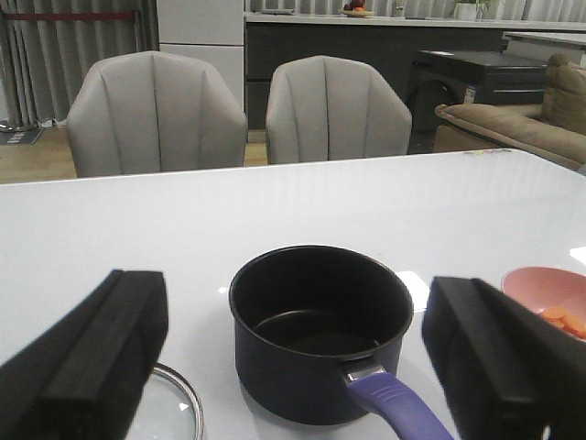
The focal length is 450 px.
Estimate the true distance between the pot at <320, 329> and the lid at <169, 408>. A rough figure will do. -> Roughly 17 centimetres
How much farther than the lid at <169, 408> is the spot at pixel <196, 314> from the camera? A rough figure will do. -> Roughly 11 centimetres
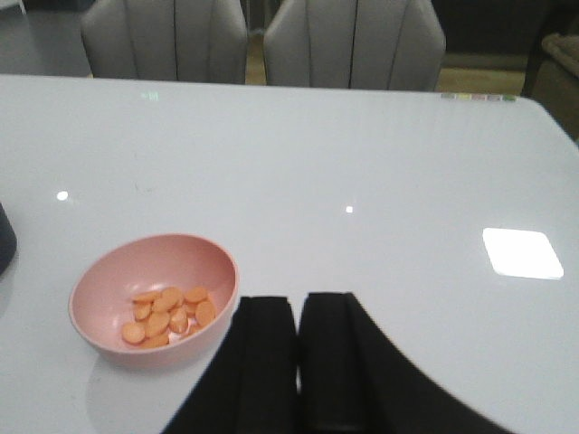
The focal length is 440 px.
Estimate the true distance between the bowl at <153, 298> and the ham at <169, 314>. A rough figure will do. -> Roughly 2 centimetres
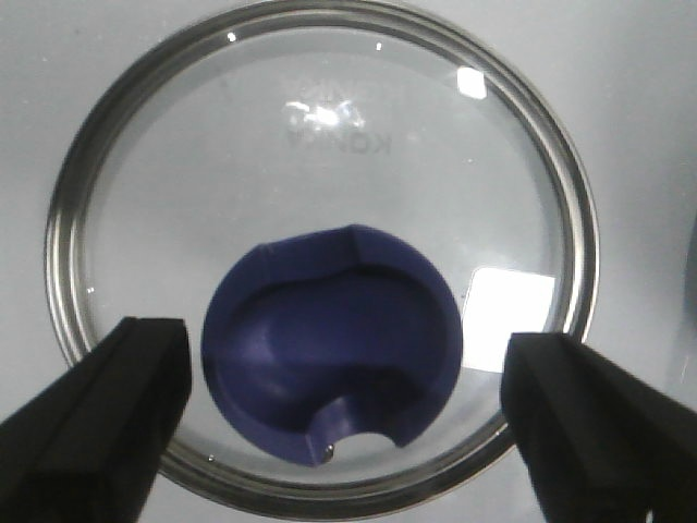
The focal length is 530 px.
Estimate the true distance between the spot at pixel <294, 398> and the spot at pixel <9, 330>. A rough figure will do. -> Roughly 12 centimetres
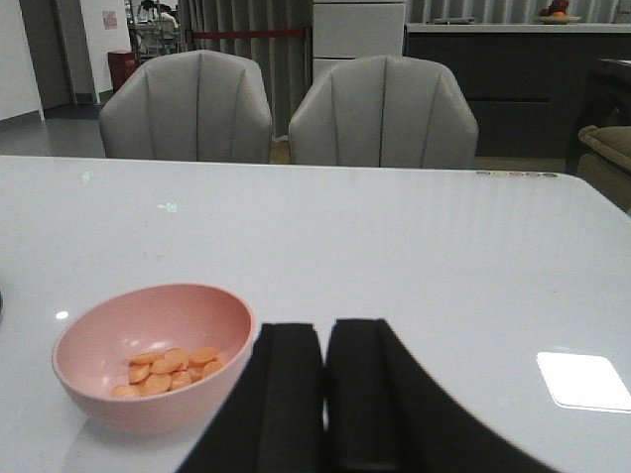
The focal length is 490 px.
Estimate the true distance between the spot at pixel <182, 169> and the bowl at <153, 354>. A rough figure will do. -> Roughly 55 centimetres
